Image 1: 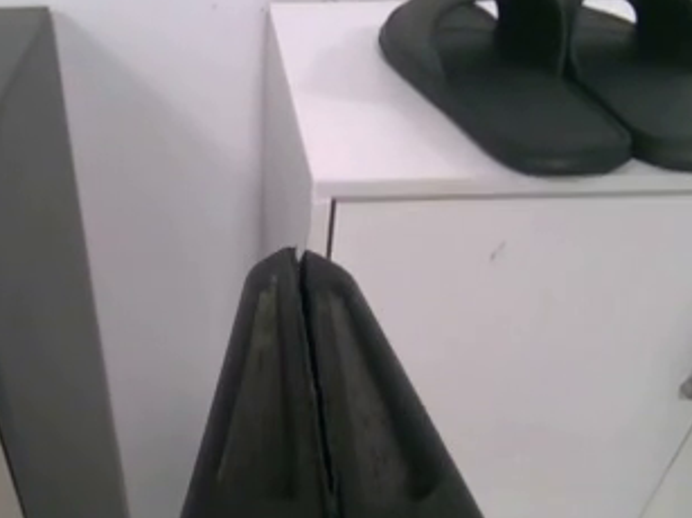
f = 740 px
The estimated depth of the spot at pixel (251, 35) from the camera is 64 cm.
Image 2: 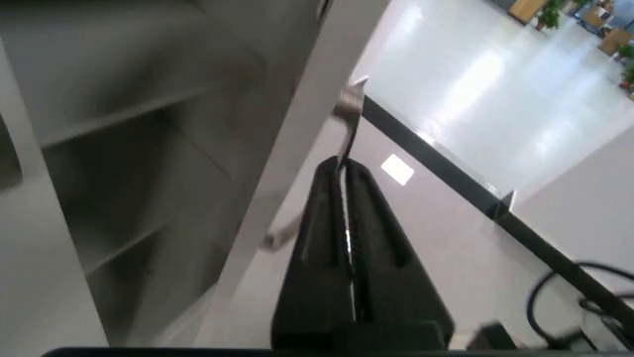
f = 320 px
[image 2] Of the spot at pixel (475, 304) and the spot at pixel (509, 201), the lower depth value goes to the spot at pixel (475, 304).
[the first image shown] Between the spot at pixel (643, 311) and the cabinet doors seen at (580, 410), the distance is 9 cm.
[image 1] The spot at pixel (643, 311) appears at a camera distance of 48 cm.
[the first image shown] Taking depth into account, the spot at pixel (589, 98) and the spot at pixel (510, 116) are 6 cm apart.
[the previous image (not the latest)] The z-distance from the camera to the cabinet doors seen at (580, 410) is 53 cm.
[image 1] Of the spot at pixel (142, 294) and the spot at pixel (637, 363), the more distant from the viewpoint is the spot at pixel (142, 294).
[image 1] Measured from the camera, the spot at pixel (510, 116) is 43 cm away.
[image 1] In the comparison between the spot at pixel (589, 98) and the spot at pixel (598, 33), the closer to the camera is the spot at pixel (589, 98).
